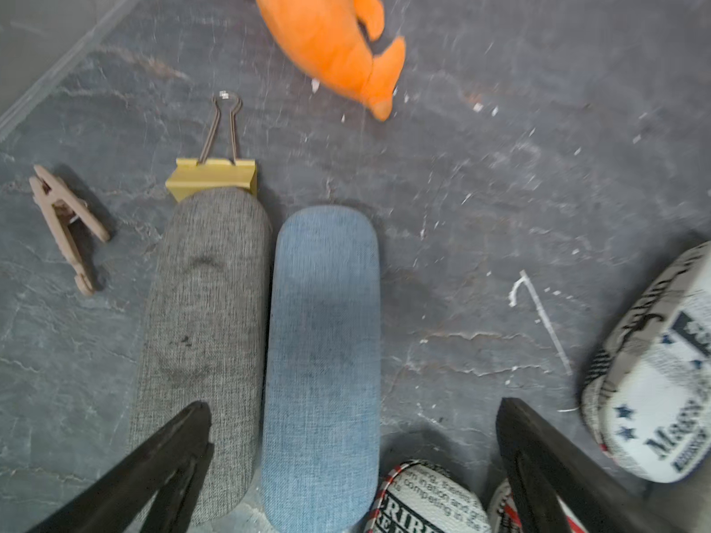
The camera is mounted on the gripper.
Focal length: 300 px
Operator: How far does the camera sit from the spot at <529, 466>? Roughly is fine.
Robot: 0.08 metres.
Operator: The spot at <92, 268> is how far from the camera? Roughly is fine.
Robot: 0.19 metres.
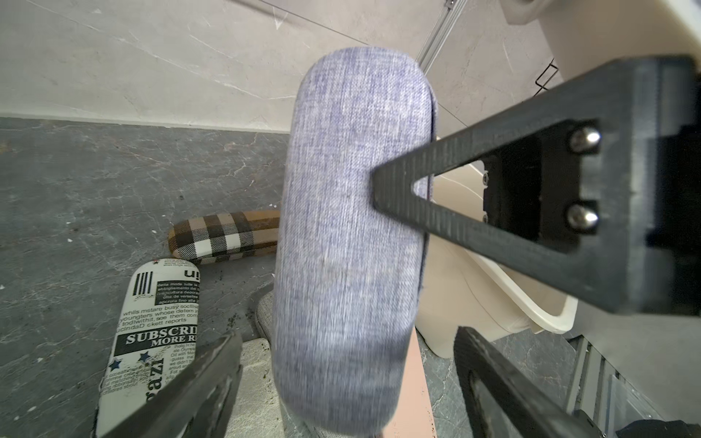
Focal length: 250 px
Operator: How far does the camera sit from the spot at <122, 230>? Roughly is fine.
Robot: 0.30 metres.
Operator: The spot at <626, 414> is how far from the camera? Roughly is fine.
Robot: 0.44 metres.
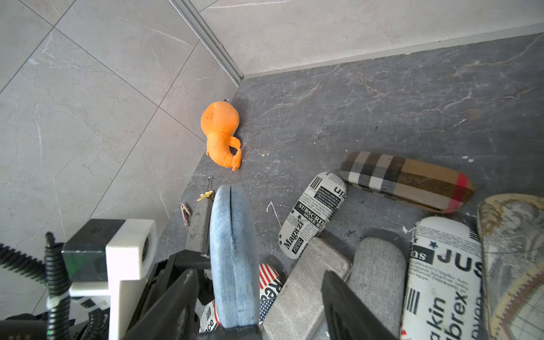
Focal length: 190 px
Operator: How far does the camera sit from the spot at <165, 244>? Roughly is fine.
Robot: 0.58 metres.
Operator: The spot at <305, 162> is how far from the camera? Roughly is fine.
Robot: 0.42 metres.
